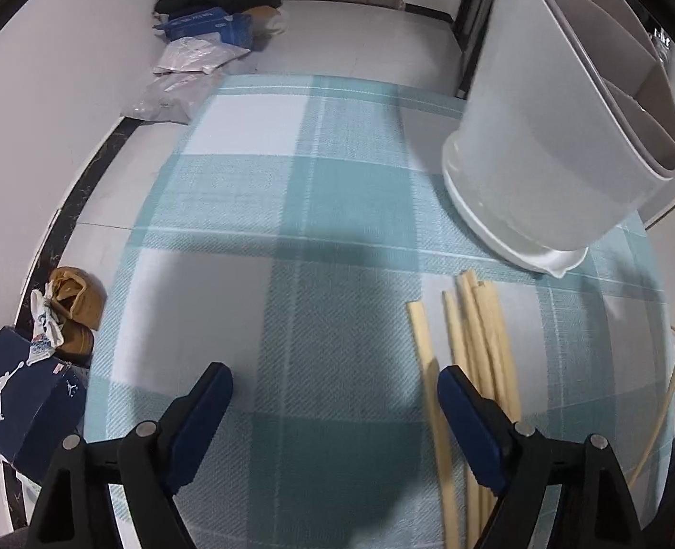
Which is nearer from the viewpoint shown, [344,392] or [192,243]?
[344,392]

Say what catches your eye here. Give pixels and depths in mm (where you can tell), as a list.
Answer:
- teal checked tablecloth (285, 205): 148 mm
- white utensil holder (538, 158): 90 mm
- dark blue shoebox (23, 396)

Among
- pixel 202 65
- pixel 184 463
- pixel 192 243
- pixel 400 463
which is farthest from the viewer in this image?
pixel 202 65

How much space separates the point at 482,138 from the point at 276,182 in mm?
109

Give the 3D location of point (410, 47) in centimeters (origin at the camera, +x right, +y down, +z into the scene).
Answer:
(37.1, -115.6, 112.4)

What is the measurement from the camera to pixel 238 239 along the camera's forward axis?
5.42 inches

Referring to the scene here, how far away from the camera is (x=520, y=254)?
0.134m

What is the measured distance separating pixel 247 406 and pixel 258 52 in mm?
1433

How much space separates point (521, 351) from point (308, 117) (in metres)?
0.192

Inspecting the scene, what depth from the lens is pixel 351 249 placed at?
0.460ft

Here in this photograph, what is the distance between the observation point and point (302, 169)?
0.160m

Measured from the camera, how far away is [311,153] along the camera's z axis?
0.166m

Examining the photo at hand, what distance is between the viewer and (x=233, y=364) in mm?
114

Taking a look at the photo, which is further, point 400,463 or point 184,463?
point 400,463

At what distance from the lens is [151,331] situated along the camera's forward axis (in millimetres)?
115

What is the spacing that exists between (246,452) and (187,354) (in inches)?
1.94

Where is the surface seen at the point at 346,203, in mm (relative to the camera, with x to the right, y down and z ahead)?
(5, -37, 152)

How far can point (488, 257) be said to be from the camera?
145mm
